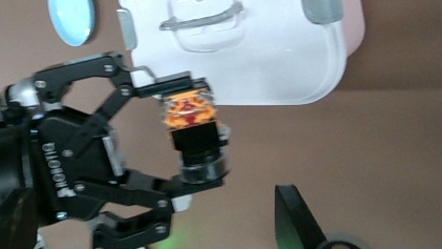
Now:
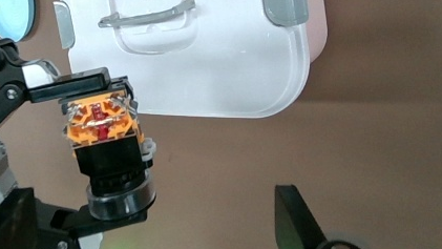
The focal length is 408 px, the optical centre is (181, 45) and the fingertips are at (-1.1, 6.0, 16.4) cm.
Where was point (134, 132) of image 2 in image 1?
[214, 119]
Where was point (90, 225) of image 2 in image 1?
[182, 188]
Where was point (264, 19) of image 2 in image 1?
[303, 18]
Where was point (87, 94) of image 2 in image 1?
[179, 91]
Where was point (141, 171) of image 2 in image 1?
[218, 148]
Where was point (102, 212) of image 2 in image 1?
[190, 178]
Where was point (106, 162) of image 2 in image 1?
[193, 141]
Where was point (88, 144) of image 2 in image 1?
[181, 128]
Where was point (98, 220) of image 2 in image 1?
[187, 184]
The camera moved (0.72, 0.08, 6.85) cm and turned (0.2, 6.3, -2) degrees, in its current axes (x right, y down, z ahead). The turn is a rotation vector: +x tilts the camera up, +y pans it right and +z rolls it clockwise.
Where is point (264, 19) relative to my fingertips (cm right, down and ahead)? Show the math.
Same point in image 1: (303, 18)
Lens distortion: small
Without the rotation = (303, 18) rotated by (-0.2, -6.3, 2) degrees = (256, 24)
Parallax in x = 256 - 264 = -8 px, too small to triangulate
Depth: about 35.9 cm
Right of the camera = (x - centre x) * depth / focal length = (264 - 181) * 35.9 / 408 = 7.3 cm
Down from the camera = (y - centre y) * depth / focal length = (19 - 45) * 35.9 / 408 = -2.3 cm
From the fingertips = (right, down, depth) - fingertips = (7.3, -2.3, 35.9) - (-1.1, 6.0, 16.4) = (8.4, -8.3, 19.5) cm
Between the fingers? no
